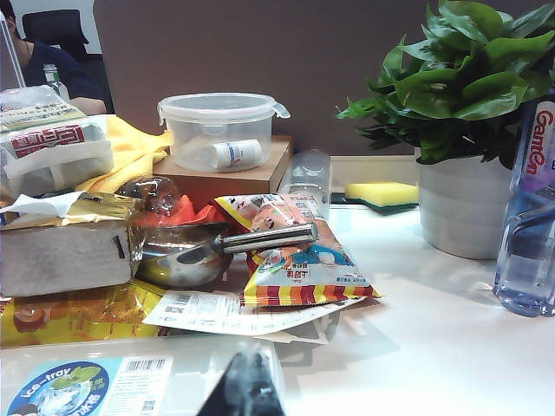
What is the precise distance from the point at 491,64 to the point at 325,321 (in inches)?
10.73

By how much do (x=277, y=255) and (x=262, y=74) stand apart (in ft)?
1.409

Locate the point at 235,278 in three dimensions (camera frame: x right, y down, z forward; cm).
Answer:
(-5.1, 7.8, 42.9)

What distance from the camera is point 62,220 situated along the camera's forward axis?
31.3 centimetres

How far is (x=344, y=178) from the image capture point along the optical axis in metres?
0.699

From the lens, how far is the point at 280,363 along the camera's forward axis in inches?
13.10

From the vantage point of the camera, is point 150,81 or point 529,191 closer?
point 529,191

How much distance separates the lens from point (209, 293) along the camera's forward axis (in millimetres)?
384

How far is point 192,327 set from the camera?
12.25 inches

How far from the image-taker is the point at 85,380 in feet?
0.922

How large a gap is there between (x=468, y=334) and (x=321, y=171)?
0.995 feet

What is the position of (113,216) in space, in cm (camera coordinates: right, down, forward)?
(-14.0, 0.8, 32.8)

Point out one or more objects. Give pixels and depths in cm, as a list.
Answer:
- scoop [217, 250]: 38.8 cm
- lidded tub [222, 131]: 50.4 cm
- potted plant [460, 131]: 36.2 cm
- striped snack packet [299, 264]: 37.3 cm
- tissue carton [65, 251]: 31.6 cm

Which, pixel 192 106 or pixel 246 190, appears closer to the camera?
pixel 246 190

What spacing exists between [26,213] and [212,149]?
0.816 feet

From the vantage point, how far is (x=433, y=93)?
14.19 inches

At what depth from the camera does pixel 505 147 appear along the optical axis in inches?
14.12

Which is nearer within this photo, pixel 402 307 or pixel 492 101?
pixel 492 101
